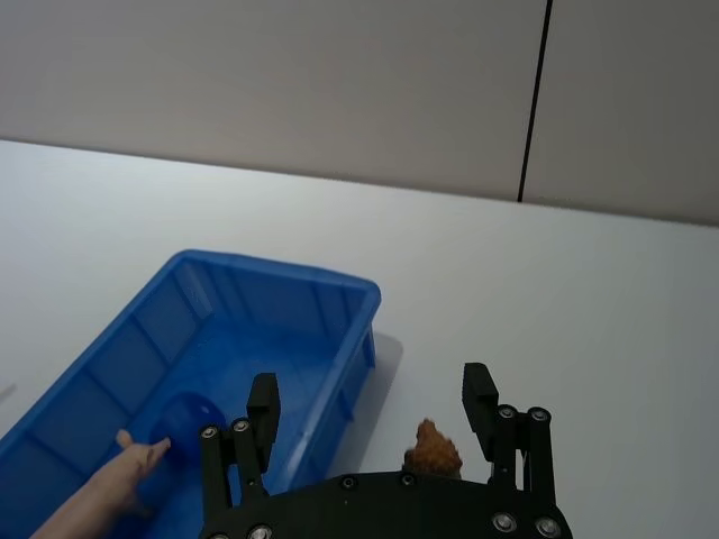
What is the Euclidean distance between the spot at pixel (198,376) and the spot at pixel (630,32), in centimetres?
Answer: ~43.5 cm
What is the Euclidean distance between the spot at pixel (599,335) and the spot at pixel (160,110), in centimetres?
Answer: ~58.0 cm
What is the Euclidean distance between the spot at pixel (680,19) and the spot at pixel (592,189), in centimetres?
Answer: ~15.4 cm
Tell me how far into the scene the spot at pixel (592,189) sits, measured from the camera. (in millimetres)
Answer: ~437 mm
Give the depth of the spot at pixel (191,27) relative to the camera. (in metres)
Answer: ~0.486 m
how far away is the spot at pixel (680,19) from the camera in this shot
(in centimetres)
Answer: ~32.3 cm
